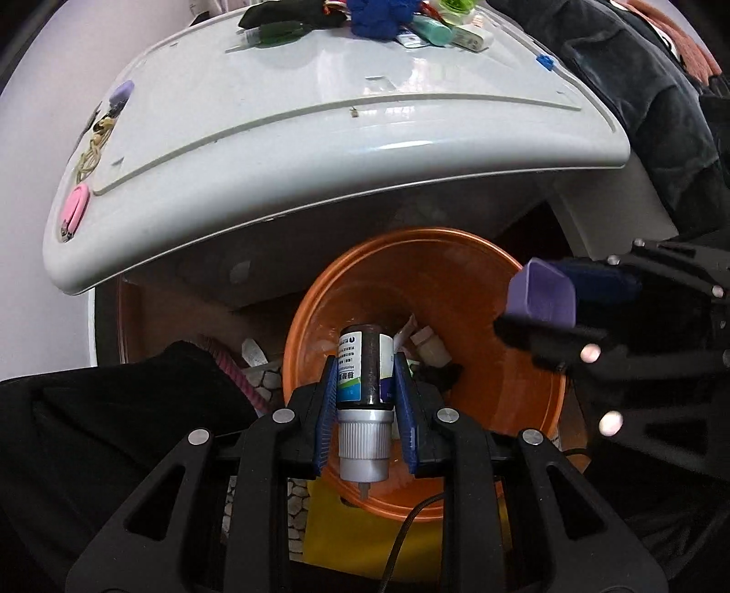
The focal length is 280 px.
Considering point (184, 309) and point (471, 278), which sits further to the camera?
point (184, 309)

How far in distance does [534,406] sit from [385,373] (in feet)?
0.636

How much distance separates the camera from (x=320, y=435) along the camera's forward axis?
0.248 feet

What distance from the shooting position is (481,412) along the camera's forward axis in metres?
0.292

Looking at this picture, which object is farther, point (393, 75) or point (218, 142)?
point (393, 75)

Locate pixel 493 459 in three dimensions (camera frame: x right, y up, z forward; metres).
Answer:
(0.036, -0.046, 0.064)

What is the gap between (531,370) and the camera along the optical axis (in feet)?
0.769

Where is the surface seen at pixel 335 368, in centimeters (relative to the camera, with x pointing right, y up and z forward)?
(-1.3, -3.0, 11.2)

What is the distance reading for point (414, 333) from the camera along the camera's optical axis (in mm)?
422

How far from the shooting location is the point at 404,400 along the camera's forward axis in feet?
0.298

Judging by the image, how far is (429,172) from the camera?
0.506 feet

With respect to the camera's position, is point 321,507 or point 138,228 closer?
point 138,228

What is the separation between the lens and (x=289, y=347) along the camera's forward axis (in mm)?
195

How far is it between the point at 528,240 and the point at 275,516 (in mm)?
591

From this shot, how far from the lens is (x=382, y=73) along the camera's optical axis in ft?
0.580

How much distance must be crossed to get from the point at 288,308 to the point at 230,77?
0.378m

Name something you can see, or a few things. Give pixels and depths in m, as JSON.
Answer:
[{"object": "dark labelled bottle", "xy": [365, 365], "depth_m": 0.108}, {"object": "purple container", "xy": [543, 297], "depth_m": 0.113}, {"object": "white table", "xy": [320, 151], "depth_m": 0.146}, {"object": "orange bin", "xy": [516, 402], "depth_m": 0.240}]

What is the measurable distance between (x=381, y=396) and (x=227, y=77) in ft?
0.917
